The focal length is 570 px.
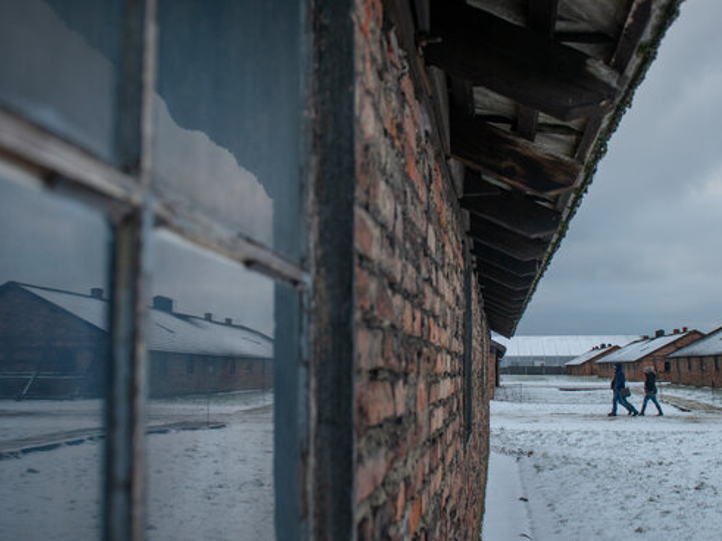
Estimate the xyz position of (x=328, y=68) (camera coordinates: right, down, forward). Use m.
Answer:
(-0.06, -0.39, 1.11)

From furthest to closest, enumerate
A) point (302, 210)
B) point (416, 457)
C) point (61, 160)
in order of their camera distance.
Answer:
point (416, 457)
point (302, 210)
point (61, 160)

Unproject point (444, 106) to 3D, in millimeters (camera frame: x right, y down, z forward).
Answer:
(340, -653, 2294)

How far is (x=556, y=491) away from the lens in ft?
25.7

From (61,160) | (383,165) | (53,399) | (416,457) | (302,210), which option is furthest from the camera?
(53,399)

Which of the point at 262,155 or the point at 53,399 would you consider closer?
the point at 262,155

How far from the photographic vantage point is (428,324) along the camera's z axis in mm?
2018

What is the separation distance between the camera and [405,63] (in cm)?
162

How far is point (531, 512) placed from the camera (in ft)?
22.7

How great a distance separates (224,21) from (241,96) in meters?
0.13

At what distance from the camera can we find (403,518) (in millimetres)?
1457

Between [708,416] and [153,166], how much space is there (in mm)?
18520

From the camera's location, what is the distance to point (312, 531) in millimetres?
984

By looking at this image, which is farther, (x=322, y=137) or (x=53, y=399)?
(x=53, y=399)

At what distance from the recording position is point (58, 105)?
1160mm

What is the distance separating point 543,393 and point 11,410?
28439 mm

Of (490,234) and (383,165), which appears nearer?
(383,165)

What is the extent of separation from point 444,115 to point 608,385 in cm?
3810

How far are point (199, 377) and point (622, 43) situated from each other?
149cm

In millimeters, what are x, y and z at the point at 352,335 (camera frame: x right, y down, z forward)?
(-14, 120, 1022)

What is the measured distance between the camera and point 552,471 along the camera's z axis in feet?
29.9

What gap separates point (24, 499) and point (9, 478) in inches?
11.6

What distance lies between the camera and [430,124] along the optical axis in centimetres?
206
